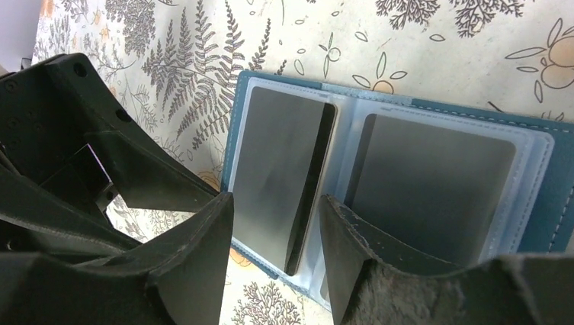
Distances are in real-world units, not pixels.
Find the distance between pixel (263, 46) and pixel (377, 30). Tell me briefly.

7 centimeters or so.

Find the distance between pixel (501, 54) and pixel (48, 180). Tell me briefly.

22 centimeters or so.

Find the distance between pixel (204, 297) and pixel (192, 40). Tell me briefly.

19 centimeters or so.

